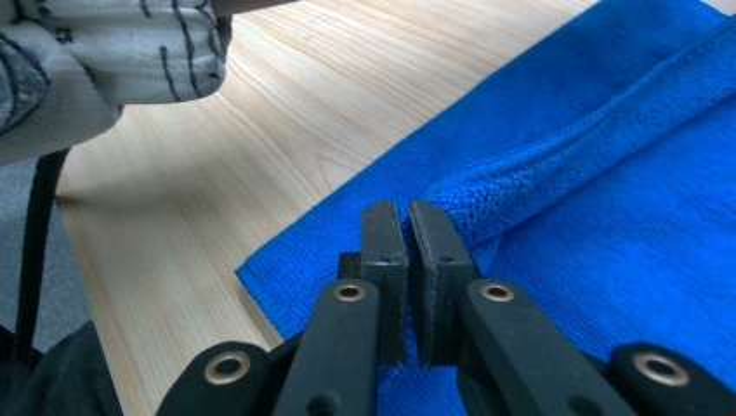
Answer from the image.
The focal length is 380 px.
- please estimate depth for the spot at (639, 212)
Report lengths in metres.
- 0.152m.
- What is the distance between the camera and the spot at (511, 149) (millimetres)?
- 188mm.
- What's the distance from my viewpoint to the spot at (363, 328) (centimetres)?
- 6.1cm.
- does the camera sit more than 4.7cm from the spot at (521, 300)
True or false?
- True.
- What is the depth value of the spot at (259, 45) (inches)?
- 11.7in.
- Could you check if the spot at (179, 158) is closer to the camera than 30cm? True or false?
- True.
